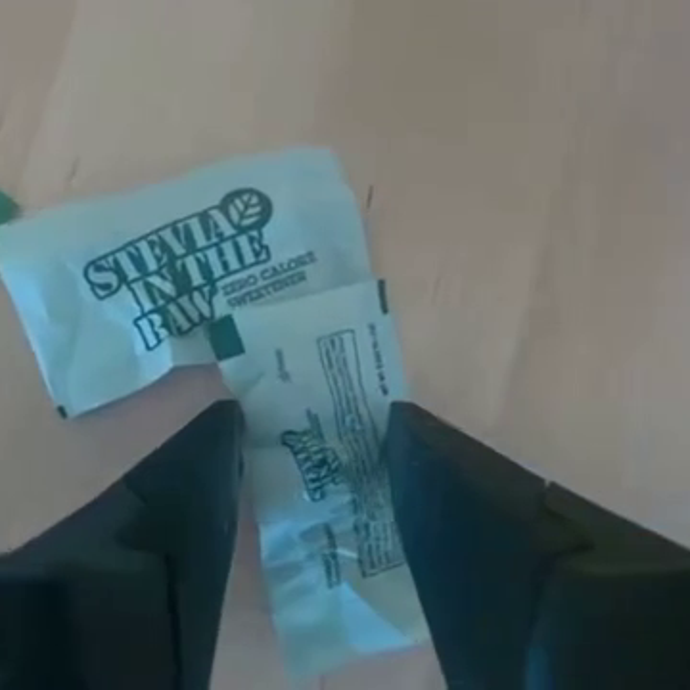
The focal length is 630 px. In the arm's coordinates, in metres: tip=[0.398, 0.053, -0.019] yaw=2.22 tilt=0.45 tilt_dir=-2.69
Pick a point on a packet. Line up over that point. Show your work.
Packet: pixel (324, 487)
Going straight down, the gripper lands at: (314, 449)
Gap right in the image ≈ 0.002 m
Gap up in the image ≈ -0.008 m
Image right, in the arm's axes = (cos(yaw), sin(yaw)) = (cos(2.22), sin(2.22)) = (-0.605, 0.797)
Image up, in the arm's axes = (-sin(yaw), cos(yaw)) = (-0.797, -0.605)
Move = gap right × image right + gap up × image up = 0.002 × (-0.605, 0.797) + (-0.008) × (-0.797, -0.605) = (0.005, 0.006) m
Goal = tip + move = (0.398, 0.053) + (0.005, 0.006) = (0.403, 0.059) m
Length of the move = √(0.005² + 0.006²) = 0.008 m
Lined up before the move (within 0.02 m)? 0.008 < 0.02, so yes
